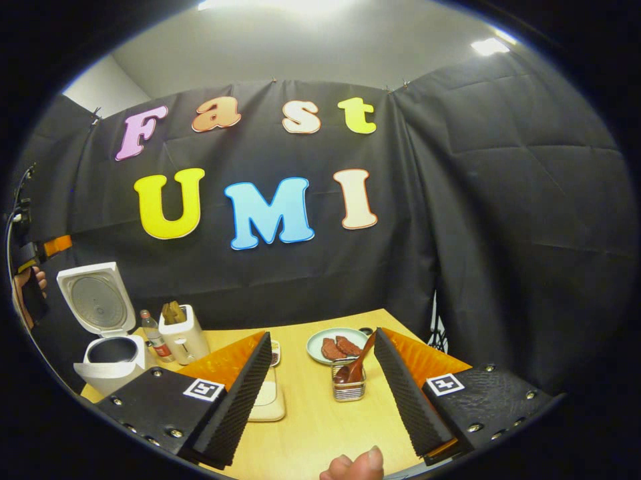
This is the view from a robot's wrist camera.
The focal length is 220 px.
Distance to the spot at (x=398, y=213) exceeds distance to the spot at (x=205, y=285) by how much? Answer in millimetres.
Answer: 184mm.
State how much farther from the camera the spot at (x=308, y=114) is than the point at (x=356, y=365). Answer in millimetres.
Answer: 485mm.
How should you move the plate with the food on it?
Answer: Keep it level and move it slowly so the food doesn't slide off.
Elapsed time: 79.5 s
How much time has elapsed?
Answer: 79.5 seconds
Of the two, the plate at (x=316, y=347) and the spot at (x=185, y=245), which one is farther back?
Answer: The spot at (x=185, y=245).
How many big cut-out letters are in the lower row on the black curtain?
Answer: Three letters
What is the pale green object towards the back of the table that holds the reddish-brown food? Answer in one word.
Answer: Plate
